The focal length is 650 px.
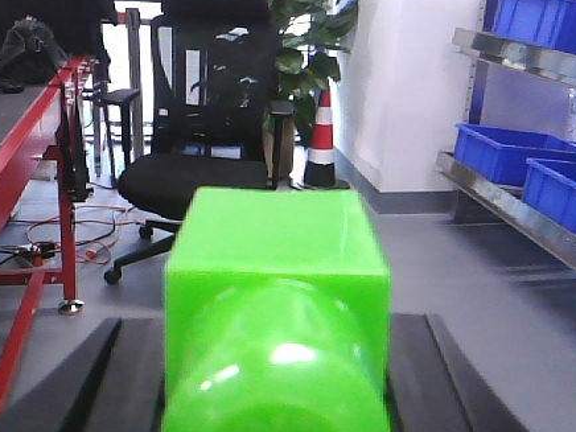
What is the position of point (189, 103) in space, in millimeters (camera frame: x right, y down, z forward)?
(-360, -410, 2360)

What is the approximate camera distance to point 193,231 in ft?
0.326

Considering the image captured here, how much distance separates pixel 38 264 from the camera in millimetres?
2281

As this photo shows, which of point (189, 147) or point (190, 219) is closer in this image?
point (190, 219)

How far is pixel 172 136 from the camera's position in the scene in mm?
2388

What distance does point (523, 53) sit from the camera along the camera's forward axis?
85.78 inches

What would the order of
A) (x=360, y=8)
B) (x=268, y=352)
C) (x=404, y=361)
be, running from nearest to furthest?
(x=268, y=352), (x=404, y=361), (x=360, y=8)

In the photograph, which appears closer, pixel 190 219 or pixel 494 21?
pixel 190 219

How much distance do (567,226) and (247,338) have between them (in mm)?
2154

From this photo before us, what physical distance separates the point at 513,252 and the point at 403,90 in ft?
2.622

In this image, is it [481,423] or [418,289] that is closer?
[481,423]

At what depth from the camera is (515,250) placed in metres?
2.741

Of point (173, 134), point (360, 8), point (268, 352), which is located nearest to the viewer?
point (268, 352)

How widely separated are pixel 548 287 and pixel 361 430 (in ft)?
8.492

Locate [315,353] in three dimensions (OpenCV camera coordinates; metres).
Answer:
(0.003, 0.016, 0.079)

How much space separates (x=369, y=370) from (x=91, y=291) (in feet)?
7.314

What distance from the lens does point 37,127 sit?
1.444 metres

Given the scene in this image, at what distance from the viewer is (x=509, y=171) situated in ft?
7.880

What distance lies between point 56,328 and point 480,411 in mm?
2052

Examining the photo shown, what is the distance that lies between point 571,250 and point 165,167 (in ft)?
4.257

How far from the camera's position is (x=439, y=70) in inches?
107.45

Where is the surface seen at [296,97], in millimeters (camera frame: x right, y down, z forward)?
(39, -543, 2967)

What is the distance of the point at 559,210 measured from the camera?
2.089m
